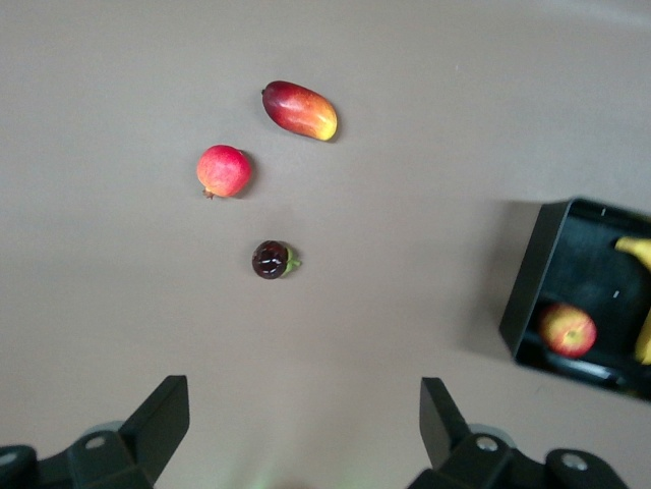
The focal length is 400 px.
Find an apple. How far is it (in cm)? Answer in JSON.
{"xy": [569, 330], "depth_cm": 56.0}
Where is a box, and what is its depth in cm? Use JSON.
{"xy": [536, 276], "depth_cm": 53.7}
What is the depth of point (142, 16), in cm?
63.3
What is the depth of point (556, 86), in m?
0.574
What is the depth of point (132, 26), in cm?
63.8
